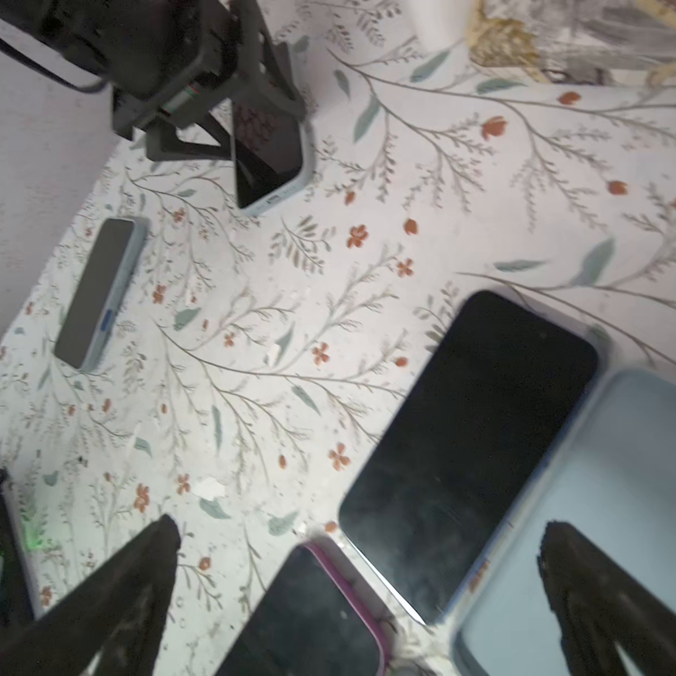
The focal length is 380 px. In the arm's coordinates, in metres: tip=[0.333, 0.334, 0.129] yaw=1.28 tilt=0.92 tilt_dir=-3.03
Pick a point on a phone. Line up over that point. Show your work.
Phone: at (462, 452)
Spot straight below the gripper: (463, 516)
Gap right in the picture ≈ 0.002 m
Gap up in the picture ≈ 0.028 m
Picture right, in the arm's axes = (cos(yaw), sin(yaw)) = (cos(1.28), sin(1.28)) = (0.287, 0.958)
Picture up, in the arm's axes = (-sin(yaw), cos(yaw)) = (-0.958, 0.287)
Move = gap right · picture right + gap up · picture up = 0.002 · (0.287, 0.958) + 0.028 · (-0.958, 0.287) = (-0.026, 0.010) m
Goal = tip + move = (0.333, 0.334) + (-0.026, 0.010) = (0.307, 0.344) m
Length of the move = √((-0.026)² + 0.010²) = 0.028 m
Lined up before moving (within 0.02 m)? 0.028 ≥ 0.02, so no
